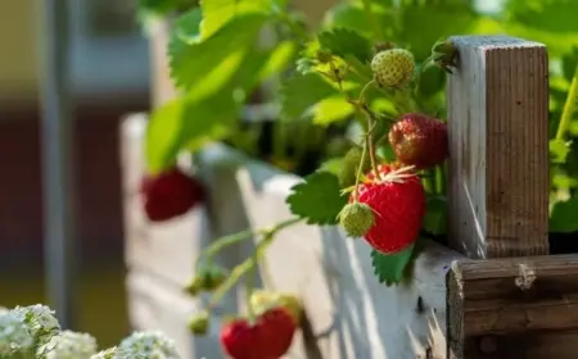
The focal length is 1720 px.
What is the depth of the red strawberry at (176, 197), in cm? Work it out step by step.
Edges: (143, 203), (202, 186)
Actual size ≈ 3.9 cm
Apparent size = √((202 − 143)² + (203 − 186)²) = 61 px
Distance from the camera = focal length × actual size / apparent size = 1720 × 3.9 / 61 = 110.0 cm
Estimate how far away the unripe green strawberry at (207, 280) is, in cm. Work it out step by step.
Edges: (183, 288), (226, 273)
Actual size ≈ 2.4 cm
Apparent size = √((226 − 183)² + (288 − 273)²) = 46 px
Distance from the camera = focal length × actual size / apparent size = 1720 × 2.4 / 46 = 89.7 cm
